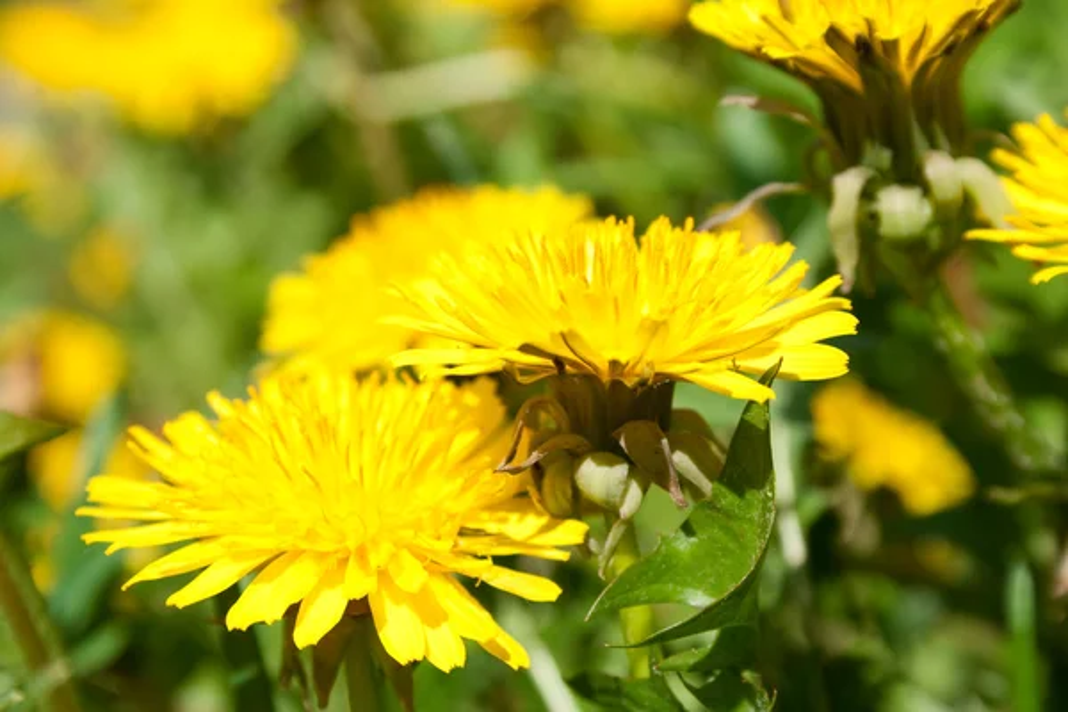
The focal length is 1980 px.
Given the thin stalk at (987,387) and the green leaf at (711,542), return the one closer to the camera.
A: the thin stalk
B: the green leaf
B: the green leaf
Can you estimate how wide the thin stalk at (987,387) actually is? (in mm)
4 mm
